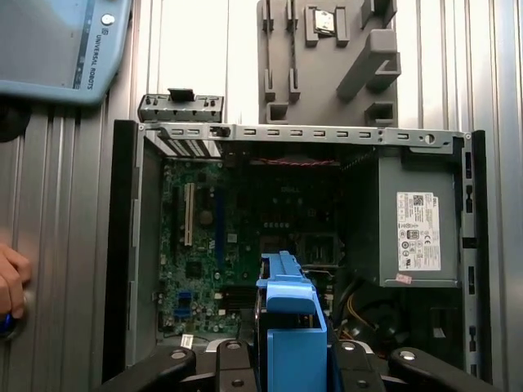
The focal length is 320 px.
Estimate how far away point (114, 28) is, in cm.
45.0
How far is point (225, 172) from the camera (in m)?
0.457
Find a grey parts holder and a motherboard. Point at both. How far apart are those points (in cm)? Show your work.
Grey parts holder: at (329, 69), depth ≈ 48.5 cm
Motherboard: at (225, 216), depth ≈ 45.2 cm
Gap across the image ≈ 26.8 cm
Depth gap = 48.5 − 45.2 = 3.3 cm
Straight-line distance = √(gap across the image² + depth gap²) = √(26.8² + 3.3²) = 27.0 cm
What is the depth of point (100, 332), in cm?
45.6
